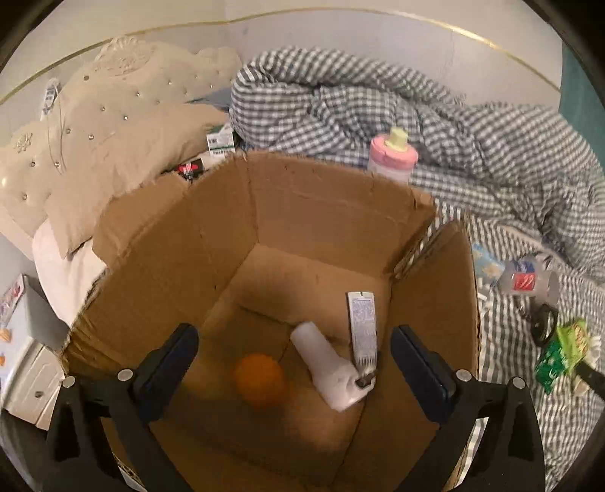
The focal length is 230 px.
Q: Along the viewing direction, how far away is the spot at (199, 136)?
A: approx. 569 mm
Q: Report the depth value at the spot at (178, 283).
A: approx. 211 mm
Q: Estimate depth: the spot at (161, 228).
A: approx. 175 mm
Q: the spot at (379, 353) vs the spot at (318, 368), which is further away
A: the spot at (379, 353)
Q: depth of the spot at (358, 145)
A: approx. 455 mm
